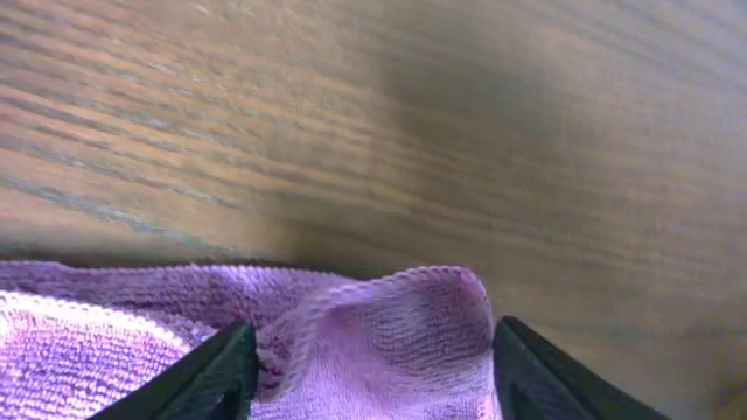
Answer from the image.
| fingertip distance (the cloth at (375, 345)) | 2.1 centimeters |
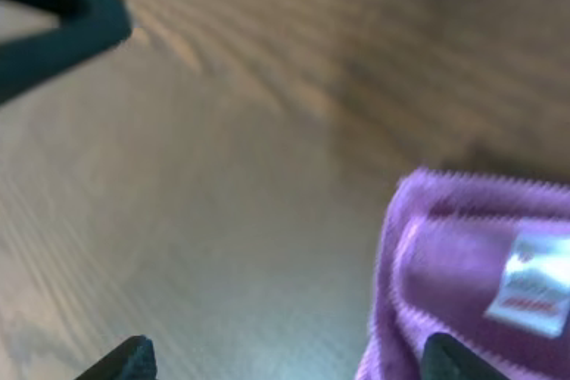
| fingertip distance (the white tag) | 10.0 centimeters |
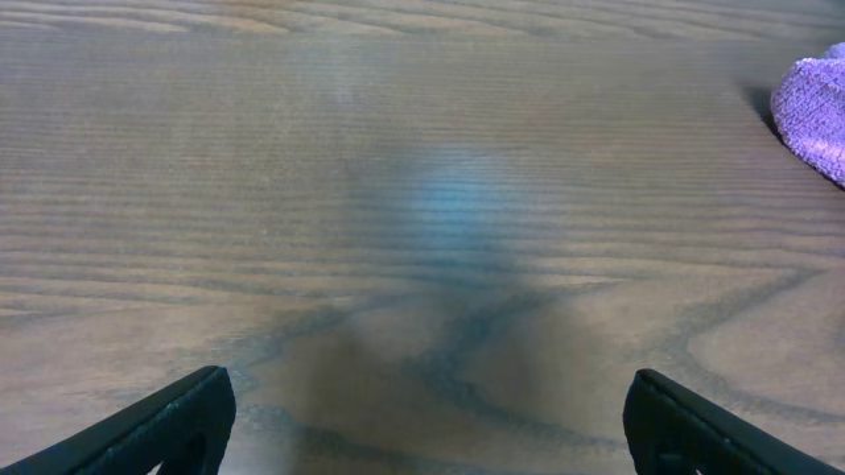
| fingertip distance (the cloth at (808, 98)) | 30.7 centimeters |
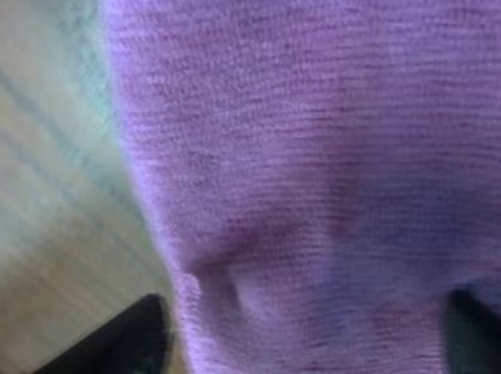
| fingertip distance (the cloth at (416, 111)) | 5.4 centimeters |
